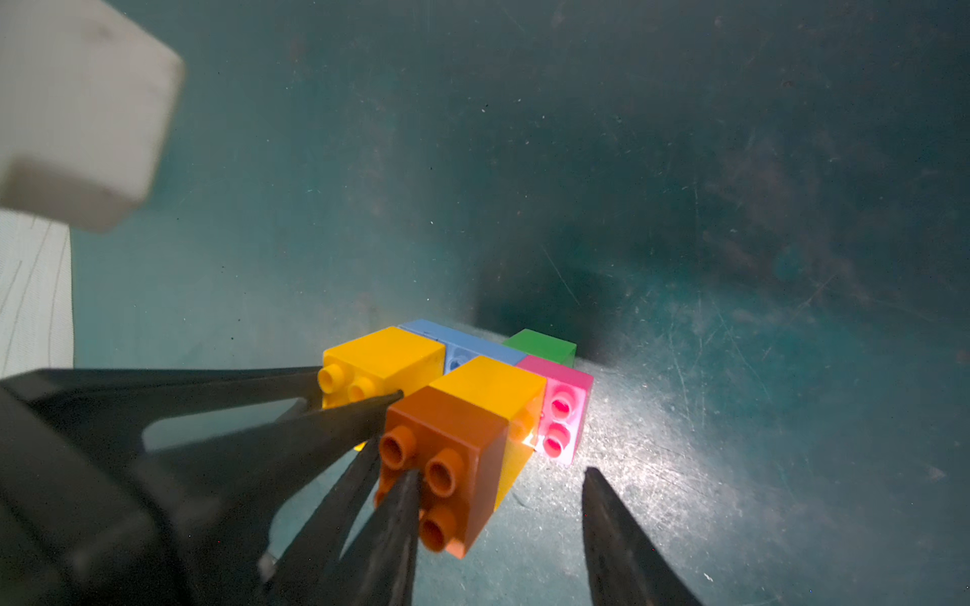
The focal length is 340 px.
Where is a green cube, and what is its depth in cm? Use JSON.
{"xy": [550, 346], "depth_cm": 16.4}
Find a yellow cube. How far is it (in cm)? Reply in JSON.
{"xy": [389, 360], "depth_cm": 12.4}
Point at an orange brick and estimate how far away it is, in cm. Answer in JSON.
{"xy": [446, 438], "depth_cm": 8.3}
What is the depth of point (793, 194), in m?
0.141
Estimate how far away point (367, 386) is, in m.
0.115
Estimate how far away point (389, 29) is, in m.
0.207
